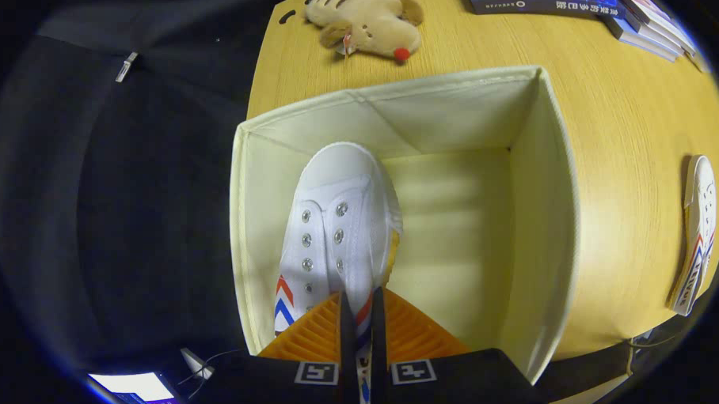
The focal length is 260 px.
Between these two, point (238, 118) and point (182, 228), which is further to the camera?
point (238, 118)

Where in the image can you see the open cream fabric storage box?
(548, 212)

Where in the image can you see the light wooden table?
(611, 101)

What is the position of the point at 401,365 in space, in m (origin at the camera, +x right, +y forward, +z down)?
(0.013, 0.069, 0.063)

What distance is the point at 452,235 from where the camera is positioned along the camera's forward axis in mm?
263

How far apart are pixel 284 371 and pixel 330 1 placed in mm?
464

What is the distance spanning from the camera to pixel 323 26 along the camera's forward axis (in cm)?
32.7

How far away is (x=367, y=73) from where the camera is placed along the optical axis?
1.040ft

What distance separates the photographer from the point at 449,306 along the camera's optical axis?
10.26 inches

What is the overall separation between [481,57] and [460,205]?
216mm

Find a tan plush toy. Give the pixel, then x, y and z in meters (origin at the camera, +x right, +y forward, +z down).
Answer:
(366, 22), at (0.007, 0.251, -0.258)

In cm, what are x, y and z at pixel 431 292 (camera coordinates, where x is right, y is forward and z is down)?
(8.1, 27.0, 11.9)

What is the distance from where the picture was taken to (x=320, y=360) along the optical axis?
0.08m

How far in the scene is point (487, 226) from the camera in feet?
0.81

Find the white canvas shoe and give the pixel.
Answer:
(336,228)

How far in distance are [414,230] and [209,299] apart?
784mm

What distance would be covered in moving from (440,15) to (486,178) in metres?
0.28

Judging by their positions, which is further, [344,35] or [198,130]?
[198,130]

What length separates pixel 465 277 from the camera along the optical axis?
0.836 feet

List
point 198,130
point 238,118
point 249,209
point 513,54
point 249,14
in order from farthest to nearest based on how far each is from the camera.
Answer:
point 238,118, point 198,130, point 249,14, point 513,54, point 249,209

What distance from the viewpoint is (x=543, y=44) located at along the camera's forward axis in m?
0.21
